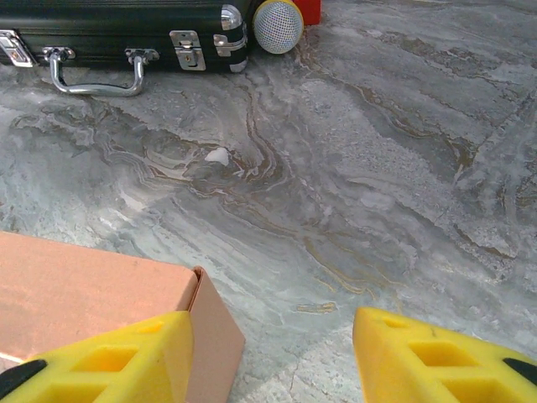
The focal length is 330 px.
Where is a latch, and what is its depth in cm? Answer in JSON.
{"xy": [185, 41], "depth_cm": 30.6}
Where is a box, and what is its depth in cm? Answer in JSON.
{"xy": [65, 294], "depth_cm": 11.1}
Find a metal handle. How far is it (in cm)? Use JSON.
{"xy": [140, 58], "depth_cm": 31.9}
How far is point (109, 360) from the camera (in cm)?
7.3
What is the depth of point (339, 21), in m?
0.383
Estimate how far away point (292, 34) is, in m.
0.324
